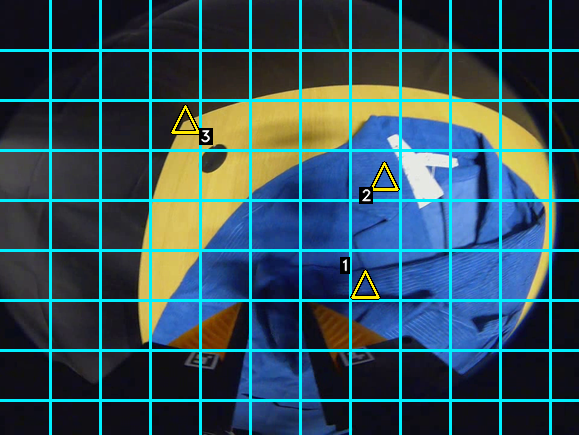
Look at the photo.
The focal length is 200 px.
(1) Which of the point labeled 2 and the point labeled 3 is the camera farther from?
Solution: the point labeled 3
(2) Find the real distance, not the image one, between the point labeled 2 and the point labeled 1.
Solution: 0.117 m
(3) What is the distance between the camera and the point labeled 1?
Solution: 0.153 m
